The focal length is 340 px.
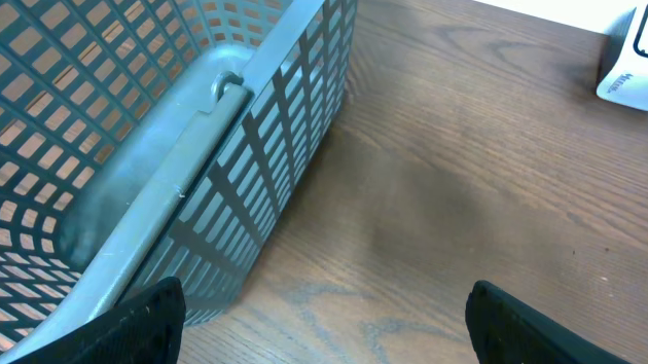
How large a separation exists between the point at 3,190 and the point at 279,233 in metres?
0.276

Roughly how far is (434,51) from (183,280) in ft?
1.590

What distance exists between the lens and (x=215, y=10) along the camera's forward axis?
0.452 m

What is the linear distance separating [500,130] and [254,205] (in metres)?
0.361

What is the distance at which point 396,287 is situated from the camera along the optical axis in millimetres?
374

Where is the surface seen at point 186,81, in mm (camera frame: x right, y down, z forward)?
(-201, -147, 489)

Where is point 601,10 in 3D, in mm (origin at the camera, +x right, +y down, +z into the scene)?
(413, -255, 490)

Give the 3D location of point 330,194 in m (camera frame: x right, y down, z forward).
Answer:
(0.009, 0.016, 0.425)

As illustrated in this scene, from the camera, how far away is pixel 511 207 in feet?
1.331

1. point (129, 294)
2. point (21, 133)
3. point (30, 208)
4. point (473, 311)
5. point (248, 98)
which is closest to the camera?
point (473, 311)

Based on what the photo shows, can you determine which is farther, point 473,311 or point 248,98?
point 248,98

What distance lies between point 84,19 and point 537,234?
557 mm

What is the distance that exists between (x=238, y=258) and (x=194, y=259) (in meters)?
0.095

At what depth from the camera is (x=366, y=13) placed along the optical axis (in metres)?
0.562

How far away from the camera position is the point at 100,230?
0.398 metres

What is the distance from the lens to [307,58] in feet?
0.720

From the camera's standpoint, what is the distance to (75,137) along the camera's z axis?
0.383 meters

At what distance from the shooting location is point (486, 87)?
1.586 feet

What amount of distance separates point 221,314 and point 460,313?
0.260 meters

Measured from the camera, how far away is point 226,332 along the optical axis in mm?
363

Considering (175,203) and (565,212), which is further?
(565,212)

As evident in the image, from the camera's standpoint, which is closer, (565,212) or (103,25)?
(103,25)

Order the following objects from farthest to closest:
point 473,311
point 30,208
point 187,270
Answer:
point 30,208
point 187,270
point 473,311
